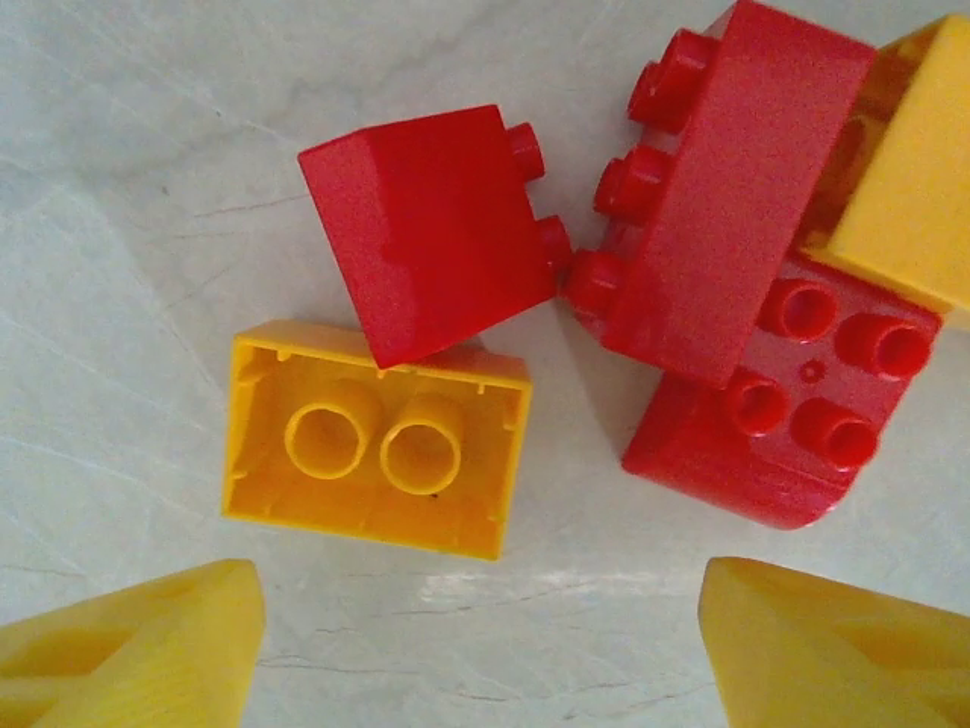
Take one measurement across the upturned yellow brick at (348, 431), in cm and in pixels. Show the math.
Real span ≈ 4.7 cm
Edges: (231, 412), (519, 459)
Apparent span = √((519 − 231)² + (459 − 412)²) = 292 px
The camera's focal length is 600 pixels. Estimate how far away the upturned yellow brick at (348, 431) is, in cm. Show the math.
Depth = focal length × real span ÷ apparent span = 600 × 4.7 ÷ 292 = 9.7 cm
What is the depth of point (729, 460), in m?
0.10
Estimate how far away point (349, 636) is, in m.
0.13
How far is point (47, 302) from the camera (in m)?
0.12
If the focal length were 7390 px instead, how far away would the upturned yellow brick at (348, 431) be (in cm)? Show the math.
Depth = focal length × real span ÷ apparent span = 7390 × 4.7 ÷ 292 = 118.9 cm
